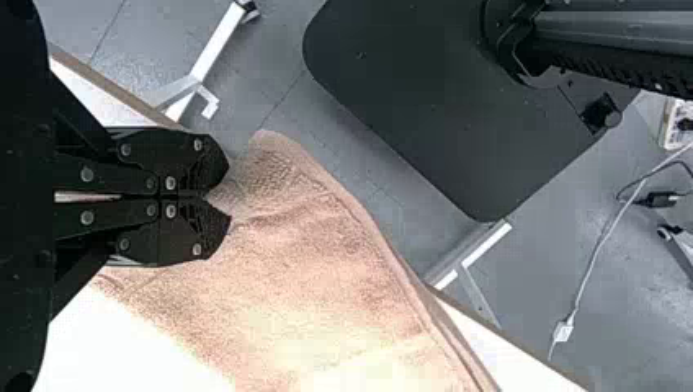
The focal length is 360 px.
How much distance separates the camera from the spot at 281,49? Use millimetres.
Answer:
952 mm
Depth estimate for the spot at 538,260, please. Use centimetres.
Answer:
133.9 cm
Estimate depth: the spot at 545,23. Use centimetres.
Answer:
53.2 cm
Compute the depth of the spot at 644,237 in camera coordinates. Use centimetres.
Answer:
133.1 cm
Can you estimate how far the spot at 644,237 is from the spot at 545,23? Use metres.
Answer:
1.219 m
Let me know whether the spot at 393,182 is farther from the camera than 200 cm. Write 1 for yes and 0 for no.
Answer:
0
